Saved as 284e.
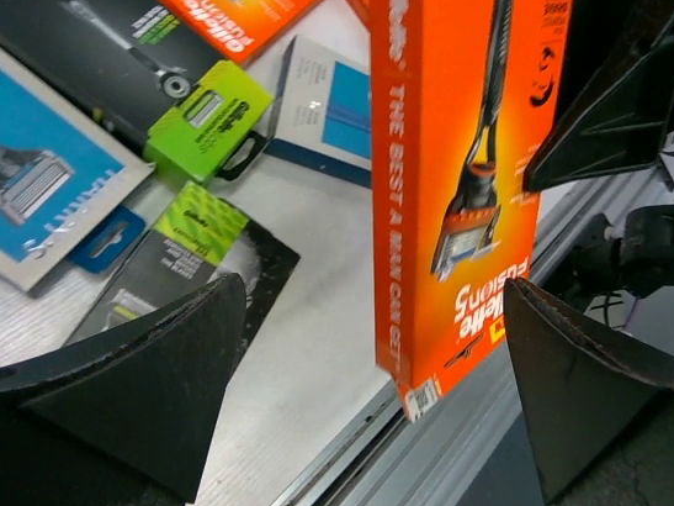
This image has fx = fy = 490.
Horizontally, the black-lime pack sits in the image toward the left.
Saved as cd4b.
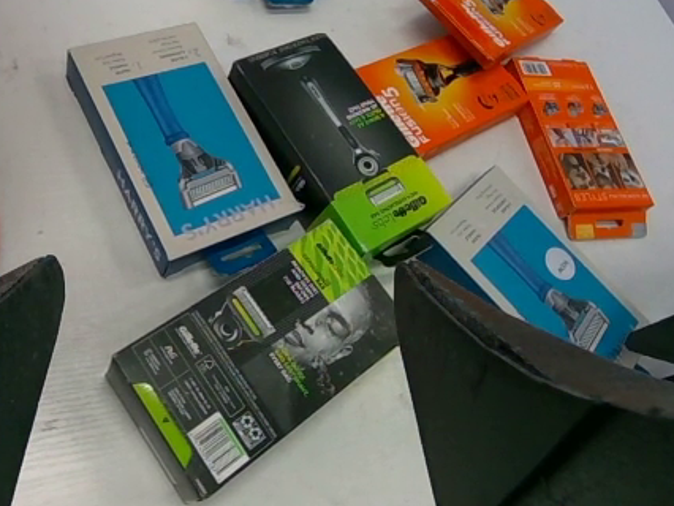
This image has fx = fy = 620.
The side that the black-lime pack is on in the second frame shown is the left.
